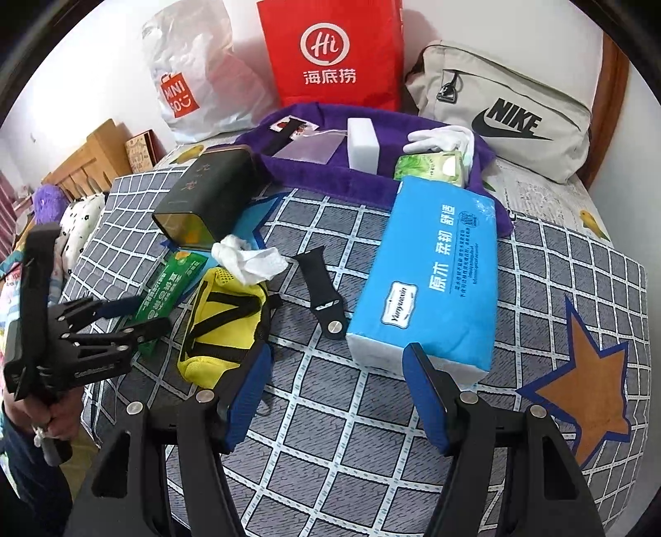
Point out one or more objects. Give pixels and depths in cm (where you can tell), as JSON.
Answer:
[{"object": "crumpled white tissue", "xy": [247, 257], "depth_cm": 21.2}, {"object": "Miniso bag", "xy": [193, 78]}, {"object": "dark tin", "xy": [206, 193], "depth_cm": 21.5}, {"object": "Nike bag", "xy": [508, 111], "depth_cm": 25.5}, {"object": "black watch strap", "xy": [322, 289], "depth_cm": 21.7}, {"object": "green tissue packet", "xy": [429, 165], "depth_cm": 23.8}]

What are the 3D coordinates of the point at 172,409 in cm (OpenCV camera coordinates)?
(-5.7, 4.5, 6.7)

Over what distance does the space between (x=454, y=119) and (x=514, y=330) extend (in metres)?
0.326

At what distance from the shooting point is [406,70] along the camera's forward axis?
1.157 feet

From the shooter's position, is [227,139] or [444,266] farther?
[227,139]

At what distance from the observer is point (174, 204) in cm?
21.2

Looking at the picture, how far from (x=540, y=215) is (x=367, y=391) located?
0.311 metres

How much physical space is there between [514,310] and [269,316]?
0.211 meters

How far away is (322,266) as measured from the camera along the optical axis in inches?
9.02

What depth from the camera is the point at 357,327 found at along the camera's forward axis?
0.453ft

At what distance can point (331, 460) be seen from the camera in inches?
5.65

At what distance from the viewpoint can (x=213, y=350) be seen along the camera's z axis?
171 mm

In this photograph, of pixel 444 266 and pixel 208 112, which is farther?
pixel 208 112

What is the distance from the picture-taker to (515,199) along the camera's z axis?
0.267 metres

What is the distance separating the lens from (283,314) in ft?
0.673

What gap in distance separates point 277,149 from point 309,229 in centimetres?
18.1

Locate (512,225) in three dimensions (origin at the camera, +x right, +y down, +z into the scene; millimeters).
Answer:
(195, -61, 227)
